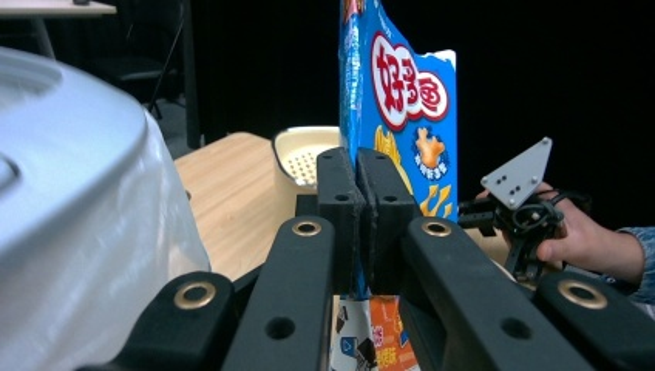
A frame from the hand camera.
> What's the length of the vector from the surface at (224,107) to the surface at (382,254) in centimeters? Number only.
161.4
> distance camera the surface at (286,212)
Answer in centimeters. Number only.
35.1
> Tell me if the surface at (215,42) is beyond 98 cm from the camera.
yes
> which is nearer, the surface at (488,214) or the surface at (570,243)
surface at (570,243)
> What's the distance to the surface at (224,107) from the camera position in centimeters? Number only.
157.2
